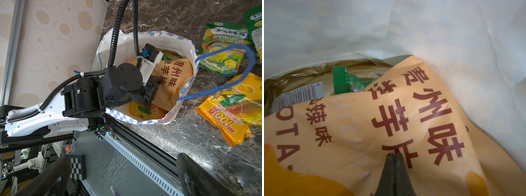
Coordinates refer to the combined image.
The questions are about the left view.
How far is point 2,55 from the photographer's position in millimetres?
477

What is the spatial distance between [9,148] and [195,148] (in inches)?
35.87

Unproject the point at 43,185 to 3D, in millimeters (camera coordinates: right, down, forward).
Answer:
(-51, 48, 61)

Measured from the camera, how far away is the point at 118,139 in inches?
23.79

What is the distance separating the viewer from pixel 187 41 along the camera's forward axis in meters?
0.216

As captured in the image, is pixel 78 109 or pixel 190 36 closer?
pixel 78 109

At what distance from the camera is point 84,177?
0.722m

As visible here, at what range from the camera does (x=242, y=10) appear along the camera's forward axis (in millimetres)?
367

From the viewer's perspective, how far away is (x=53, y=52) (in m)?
0.632

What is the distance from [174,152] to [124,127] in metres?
0.255

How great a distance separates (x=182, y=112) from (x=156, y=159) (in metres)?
0.221

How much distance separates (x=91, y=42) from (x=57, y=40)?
22.9 centimetres

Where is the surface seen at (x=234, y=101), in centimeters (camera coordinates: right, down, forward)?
(27.5, 0.8, 31.4)

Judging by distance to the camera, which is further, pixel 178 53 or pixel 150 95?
pixel 178 53

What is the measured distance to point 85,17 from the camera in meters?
0.722

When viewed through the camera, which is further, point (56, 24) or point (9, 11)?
point (56, 24)

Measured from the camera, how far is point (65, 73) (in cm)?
71.9
